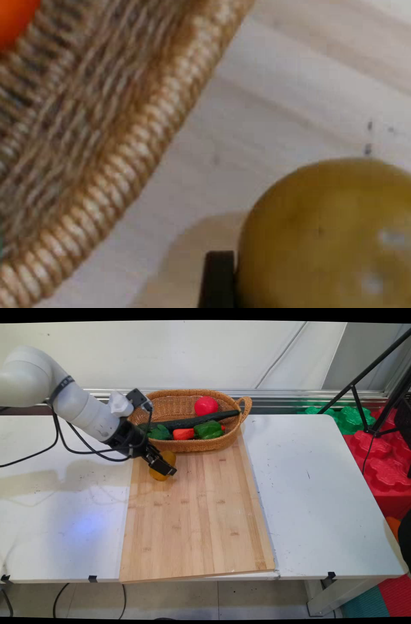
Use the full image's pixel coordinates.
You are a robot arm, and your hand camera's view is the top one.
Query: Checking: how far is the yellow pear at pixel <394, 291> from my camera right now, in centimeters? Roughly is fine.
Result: Maybe 15 centimeters.
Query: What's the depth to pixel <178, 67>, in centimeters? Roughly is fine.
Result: 18 centimeters.
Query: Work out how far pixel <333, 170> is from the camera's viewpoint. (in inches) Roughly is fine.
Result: Around 7 inches.
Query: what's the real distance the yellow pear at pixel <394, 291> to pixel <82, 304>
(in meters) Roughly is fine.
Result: I get 0.11 meters.
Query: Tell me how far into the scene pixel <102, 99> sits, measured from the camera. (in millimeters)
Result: It's 241 millimeters away.
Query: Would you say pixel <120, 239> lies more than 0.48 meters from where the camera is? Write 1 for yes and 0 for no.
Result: 0
